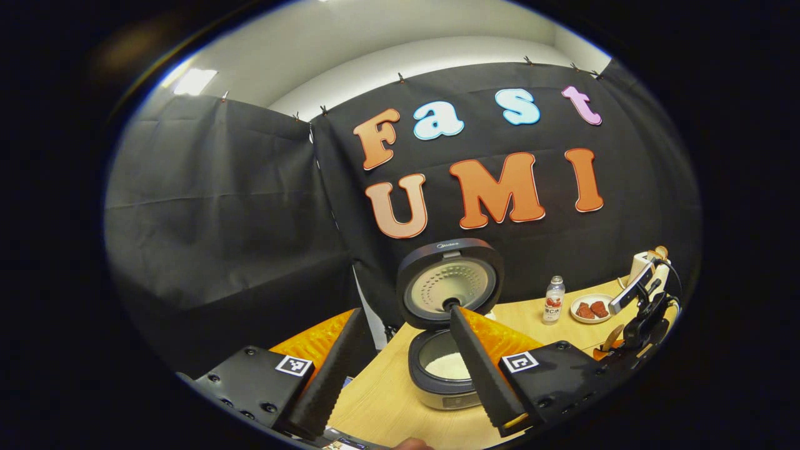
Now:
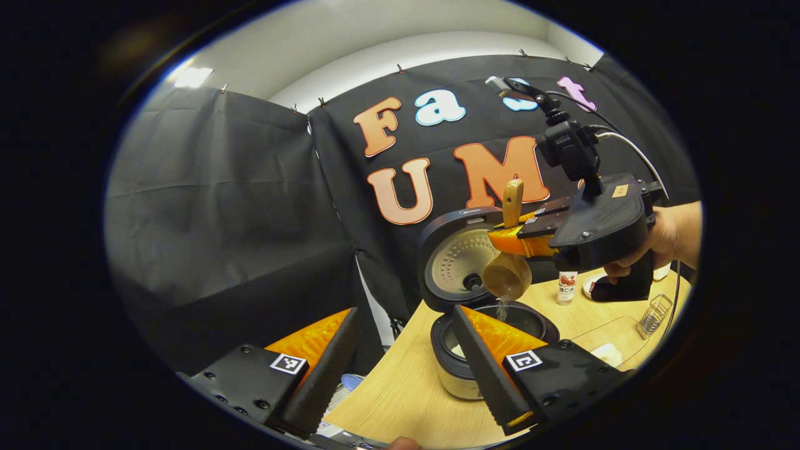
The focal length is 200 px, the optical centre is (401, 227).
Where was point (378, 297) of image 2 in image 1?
[373, 305]
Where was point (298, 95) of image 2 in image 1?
[300, 103]
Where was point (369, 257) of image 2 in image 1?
[366, 267]
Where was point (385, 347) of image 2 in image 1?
[379, 353]
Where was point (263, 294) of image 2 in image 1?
[262, 301]
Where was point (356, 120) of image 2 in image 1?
[356, 131]
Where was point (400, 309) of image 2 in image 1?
[394, 316]
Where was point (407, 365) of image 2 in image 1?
[390, 374]
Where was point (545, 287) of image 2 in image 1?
[533, 304]
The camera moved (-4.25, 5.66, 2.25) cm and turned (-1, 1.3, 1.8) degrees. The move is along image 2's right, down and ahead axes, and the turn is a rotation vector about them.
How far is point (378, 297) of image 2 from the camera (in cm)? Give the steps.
Match in image 1: (373, 305)
Lens distortion: too large to triangulate
Estimated depth ≈ 114.7 cm
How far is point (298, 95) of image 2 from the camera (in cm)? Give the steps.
Match in image 1: (300, 103)
Lens distortion: too large to triangulate
Estimated depth ≈ 108.0 cm
